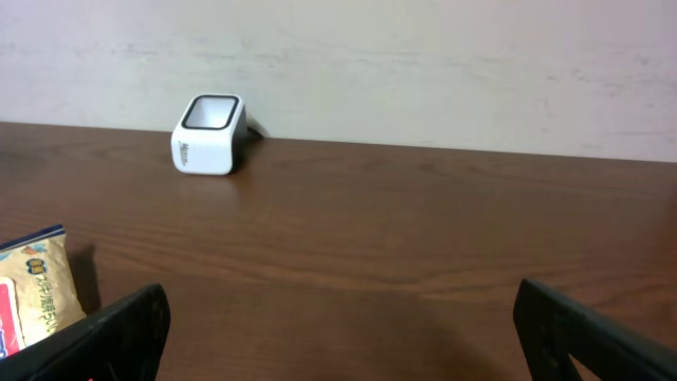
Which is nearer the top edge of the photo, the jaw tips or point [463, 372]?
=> the jaw tips
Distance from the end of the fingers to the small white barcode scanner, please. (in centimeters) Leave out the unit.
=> 43.5
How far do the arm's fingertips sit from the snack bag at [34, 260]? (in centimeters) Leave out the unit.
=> 32.0
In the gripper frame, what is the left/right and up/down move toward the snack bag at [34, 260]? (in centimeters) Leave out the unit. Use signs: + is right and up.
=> -25.6, -10.4
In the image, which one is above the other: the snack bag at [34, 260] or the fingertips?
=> the snack bag at [34, 260]
